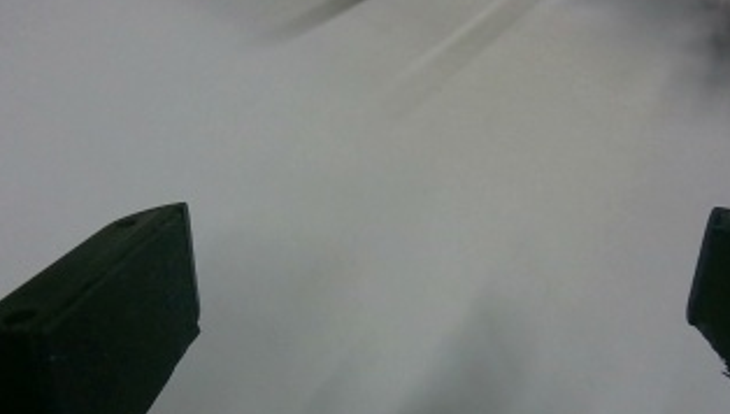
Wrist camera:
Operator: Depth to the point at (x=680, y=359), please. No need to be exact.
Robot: 17 centimetres
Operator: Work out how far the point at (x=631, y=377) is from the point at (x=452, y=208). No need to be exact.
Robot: 8 centimetres
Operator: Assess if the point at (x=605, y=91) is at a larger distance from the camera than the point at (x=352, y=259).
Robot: yes
